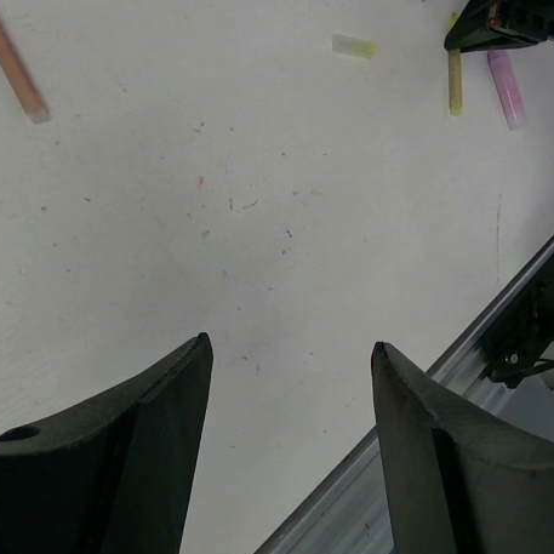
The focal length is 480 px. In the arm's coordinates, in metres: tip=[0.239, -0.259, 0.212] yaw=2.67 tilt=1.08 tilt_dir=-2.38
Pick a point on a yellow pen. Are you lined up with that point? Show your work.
Yellow pen: pixel (453, 55)
Going straight down, the gripper lands at: (150, 344)
Error right in the image ≈ 0.279 m
Error up in the image ≈ 0.293 m
Image right, in the arm's axes = (cos(yaw), sin(yaw)) = (cos(2.67), sin(2.67)) = (-0.891, 0.454)
Image up, in the arm's axes = (-sin(yaw), cos(yaw)) = (-0.454, -0.891)
Move = error right × image right + error up × image up = 0.279 × (-0.891, 0.454) + 0.293 × (-0.454, -0.891) = (-0.382, -0.134) m
New position = tip + move = (0.239, -0.259) + (-0.382, -0.134) = (-0.143, -0.393) m
Distance to move = √((-0.382)² + (-0.134)²) = 0.405 m
Lined up (within 0.02 m)? 0.405 ≥ 0.02, so no
